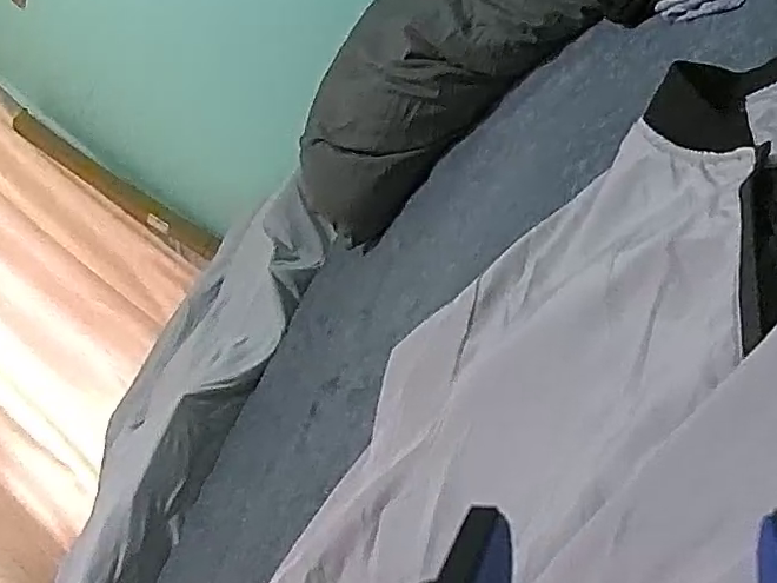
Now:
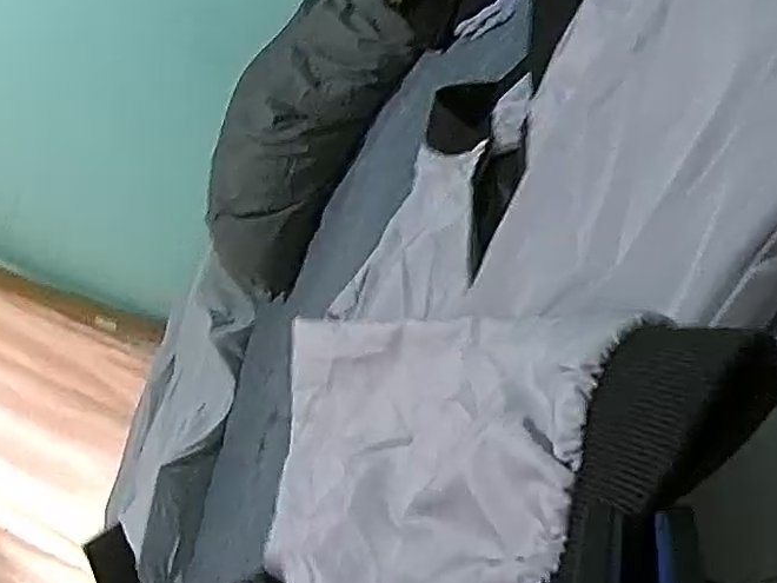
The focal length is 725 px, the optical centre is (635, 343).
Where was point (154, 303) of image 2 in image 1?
[216, 217]
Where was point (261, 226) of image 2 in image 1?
[362, 165]
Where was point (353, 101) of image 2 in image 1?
[504, 56]
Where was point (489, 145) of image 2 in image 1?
[760, 153]
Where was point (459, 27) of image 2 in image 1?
[661, 4]
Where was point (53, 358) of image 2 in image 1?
[95, 246]
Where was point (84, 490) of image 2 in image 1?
[95, 392]
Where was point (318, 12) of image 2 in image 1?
out of view
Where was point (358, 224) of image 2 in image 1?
[489, 193]
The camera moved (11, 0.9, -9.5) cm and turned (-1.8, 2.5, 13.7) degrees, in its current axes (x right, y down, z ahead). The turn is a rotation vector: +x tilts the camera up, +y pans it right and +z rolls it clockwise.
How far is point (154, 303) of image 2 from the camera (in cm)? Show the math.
Same point in image 1: (216, 217)
Lens distortion: too large to triangulate
Estimated depth ≈ 178.0 cm
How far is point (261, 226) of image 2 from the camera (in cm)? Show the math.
Same point in image 1: (362, 165)
Lens distortion: too large to triangulate
Estimated depth ≈ 101.3 cm
